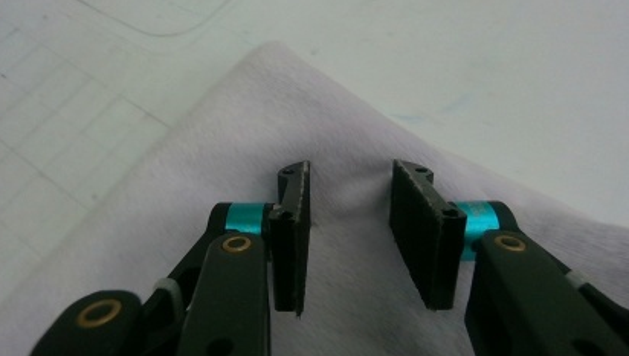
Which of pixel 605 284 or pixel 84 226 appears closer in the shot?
pixel 605 284

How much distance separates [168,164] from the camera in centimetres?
14.3

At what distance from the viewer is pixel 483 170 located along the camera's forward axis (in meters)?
0.140

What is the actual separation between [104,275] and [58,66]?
0.393 feet

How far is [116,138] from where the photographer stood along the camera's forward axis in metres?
0.150

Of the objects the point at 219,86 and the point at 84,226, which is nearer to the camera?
the point at 84,226

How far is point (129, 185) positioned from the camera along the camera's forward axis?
141mm

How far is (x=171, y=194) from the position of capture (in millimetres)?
126

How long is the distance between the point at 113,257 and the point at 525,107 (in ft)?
0.590

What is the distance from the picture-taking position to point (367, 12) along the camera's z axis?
174 mm

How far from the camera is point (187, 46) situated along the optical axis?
16.8 centimetres

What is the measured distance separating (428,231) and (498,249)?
1.7cm

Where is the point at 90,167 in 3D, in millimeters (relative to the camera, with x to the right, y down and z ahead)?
(-98, -5, 145)

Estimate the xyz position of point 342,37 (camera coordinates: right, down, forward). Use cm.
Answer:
(1.4, -7.1, 16.8)

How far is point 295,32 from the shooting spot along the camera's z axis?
17.0cm

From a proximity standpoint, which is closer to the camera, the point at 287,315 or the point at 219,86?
the point at 287,315

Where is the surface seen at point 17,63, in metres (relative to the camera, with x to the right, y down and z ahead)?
(-0.149, -0.058, 0.167)

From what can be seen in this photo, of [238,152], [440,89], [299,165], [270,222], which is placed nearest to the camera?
[270,222]

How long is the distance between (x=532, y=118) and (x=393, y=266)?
0.096 metres

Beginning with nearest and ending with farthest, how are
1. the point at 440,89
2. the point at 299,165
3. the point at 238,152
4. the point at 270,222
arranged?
the point at 270,222, the point at 299,165, the point at 238,152, the point at 440,89

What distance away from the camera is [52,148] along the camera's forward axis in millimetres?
149

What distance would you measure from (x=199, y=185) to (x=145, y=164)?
35 mm

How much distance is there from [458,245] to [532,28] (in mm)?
154
